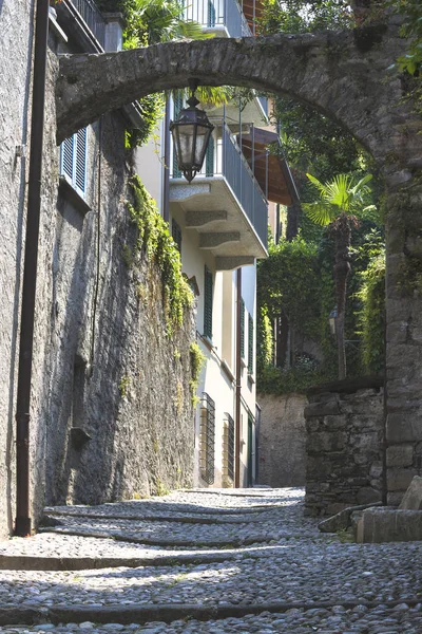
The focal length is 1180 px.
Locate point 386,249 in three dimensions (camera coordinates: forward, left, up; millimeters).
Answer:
(10336, -1545, 589)

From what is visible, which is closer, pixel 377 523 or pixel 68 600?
pixel 68 600

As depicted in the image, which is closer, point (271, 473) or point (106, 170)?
point (106, 170)

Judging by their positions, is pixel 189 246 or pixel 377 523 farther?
pixel 189 246

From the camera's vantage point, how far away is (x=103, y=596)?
573 cm

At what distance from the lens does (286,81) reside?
10789 mm

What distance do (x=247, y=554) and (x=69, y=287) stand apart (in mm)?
5317

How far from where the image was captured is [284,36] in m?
10.8

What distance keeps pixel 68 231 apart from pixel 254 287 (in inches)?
788

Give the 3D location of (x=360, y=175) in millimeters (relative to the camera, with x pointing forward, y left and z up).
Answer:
(36062, -4581, 4322)

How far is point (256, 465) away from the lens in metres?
31.5

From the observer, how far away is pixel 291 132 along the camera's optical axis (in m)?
16.2

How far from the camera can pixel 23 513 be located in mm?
8797

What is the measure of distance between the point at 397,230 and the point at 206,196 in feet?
35.5

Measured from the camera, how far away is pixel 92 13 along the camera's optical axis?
45.9ft

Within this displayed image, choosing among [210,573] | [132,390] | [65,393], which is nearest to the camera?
[210,573]

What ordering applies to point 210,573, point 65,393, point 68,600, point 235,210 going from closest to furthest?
1. point 68,600
2. point 210,573
3. point 65,393
4. point 235,210

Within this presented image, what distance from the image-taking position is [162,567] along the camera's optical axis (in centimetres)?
712

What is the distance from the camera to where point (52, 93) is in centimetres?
1057

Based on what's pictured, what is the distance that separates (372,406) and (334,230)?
15.6 m

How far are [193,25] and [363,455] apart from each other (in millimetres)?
8500

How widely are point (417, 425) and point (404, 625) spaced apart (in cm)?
534

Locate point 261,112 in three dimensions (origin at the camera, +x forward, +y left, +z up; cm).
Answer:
(2534, -108, 440)
